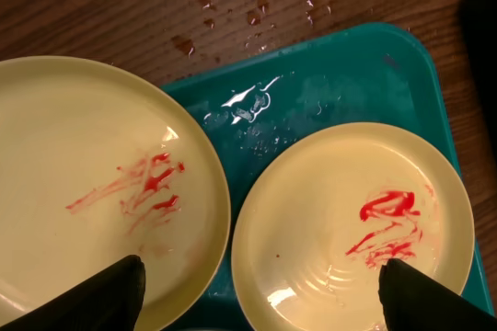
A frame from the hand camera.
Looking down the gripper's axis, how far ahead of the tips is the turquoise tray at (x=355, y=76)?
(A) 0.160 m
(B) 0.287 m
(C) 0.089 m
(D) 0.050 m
A

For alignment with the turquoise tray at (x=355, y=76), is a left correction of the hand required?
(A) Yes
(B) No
B

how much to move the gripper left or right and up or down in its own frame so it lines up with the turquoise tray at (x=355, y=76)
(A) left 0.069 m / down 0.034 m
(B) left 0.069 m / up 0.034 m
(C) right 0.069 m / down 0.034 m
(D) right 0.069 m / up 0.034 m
D

